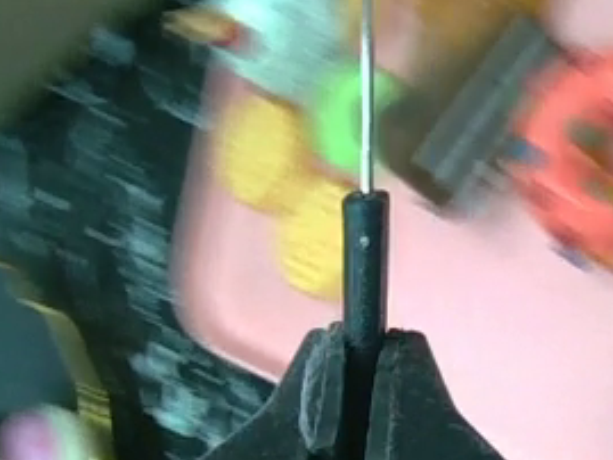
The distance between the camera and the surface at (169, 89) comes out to 483 millimetres.
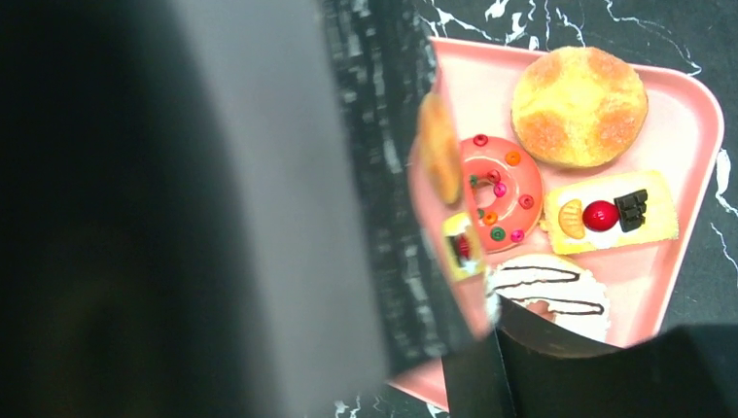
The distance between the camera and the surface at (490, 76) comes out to 265 millimetres.
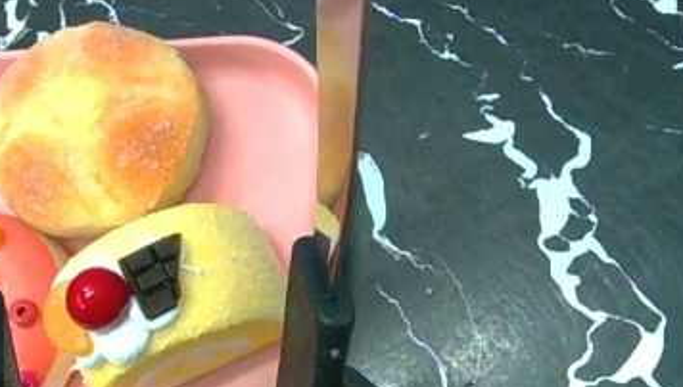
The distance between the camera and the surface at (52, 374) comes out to 217 millimetres.
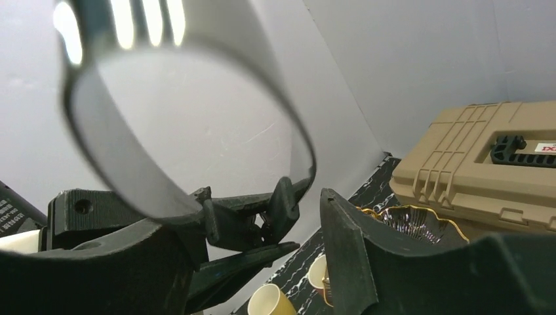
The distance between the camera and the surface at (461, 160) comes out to 437 millimetres.
